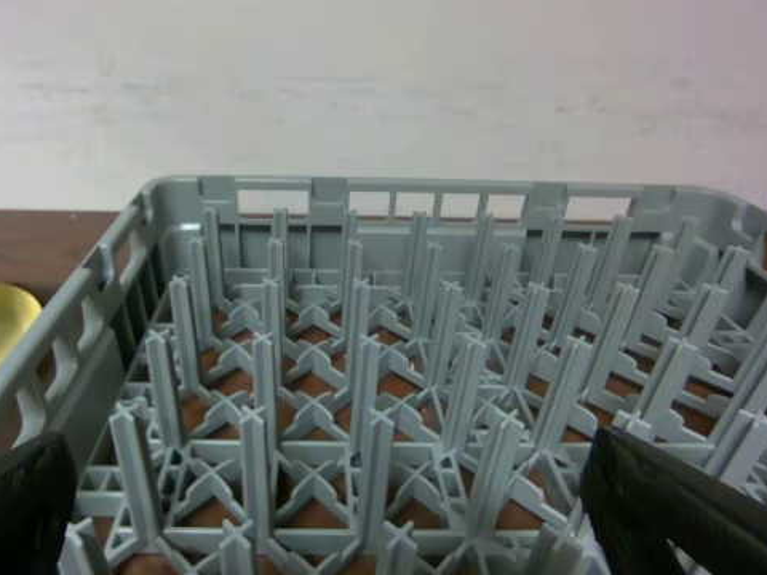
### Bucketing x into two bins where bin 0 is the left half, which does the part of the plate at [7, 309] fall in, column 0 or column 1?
column 0

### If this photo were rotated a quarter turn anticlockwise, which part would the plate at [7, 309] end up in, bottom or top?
bottom

